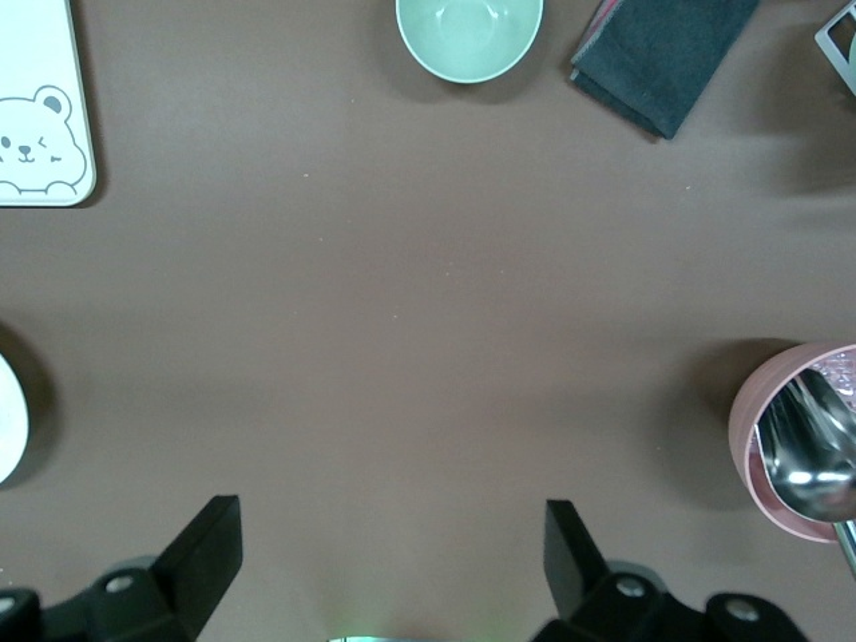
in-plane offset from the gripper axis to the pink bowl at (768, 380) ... 32.3 centimetres to the right, 2.9 centimetres down
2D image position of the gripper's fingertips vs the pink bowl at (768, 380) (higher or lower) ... lower
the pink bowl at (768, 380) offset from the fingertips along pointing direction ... 30.3 centimetres
